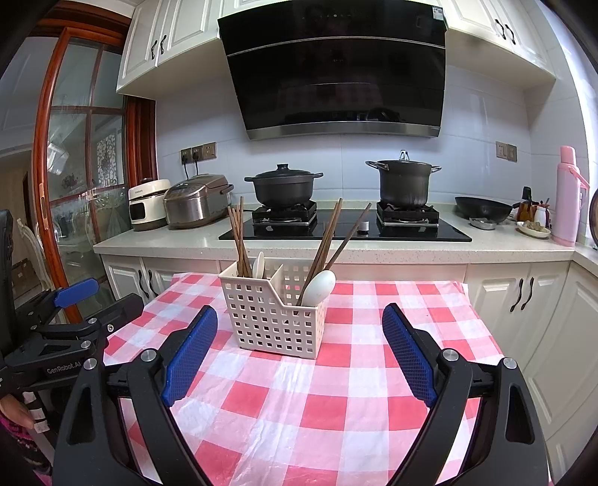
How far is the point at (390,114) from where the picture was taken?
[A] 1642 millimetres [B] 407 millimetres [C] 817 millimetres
C
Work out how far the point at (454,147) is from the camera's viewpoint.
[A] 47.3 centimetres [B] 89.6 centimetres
B
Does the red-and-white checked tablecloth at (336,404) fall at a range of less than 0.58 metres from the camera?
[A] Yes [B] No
A
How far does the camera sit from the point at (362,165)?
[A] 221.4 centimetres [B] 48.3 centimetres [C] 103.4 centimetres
C
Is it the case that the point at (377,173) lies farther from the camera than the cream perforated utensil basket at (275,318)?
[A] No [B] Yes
B
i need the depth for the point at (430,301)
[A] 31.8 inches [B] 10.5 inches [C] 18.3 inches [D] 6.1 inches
C
